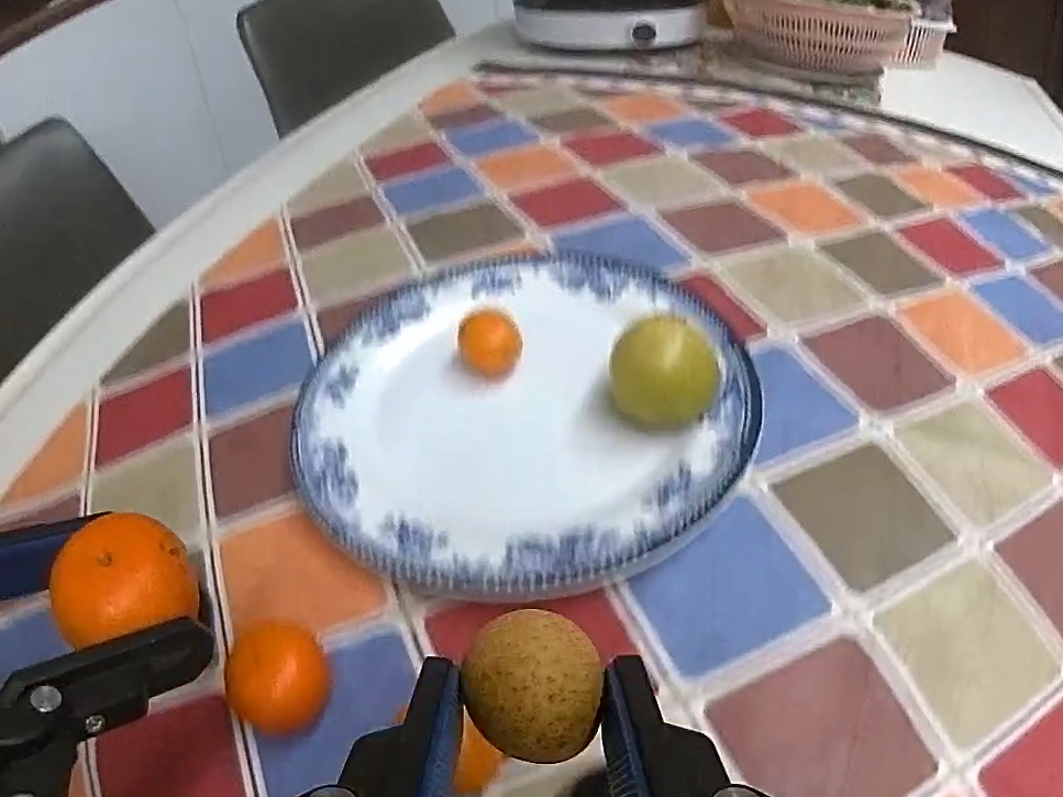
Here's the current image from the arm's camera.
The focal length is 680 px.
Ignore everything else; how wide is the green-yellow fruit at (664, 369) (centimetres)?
4.7
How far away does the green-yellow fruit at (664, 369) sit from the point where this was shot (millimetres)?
272
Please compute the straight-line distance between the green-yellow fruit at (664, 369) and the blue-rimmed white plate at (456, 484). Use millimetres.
100
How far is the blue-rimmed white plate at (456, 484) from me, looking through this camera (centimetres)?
28.9
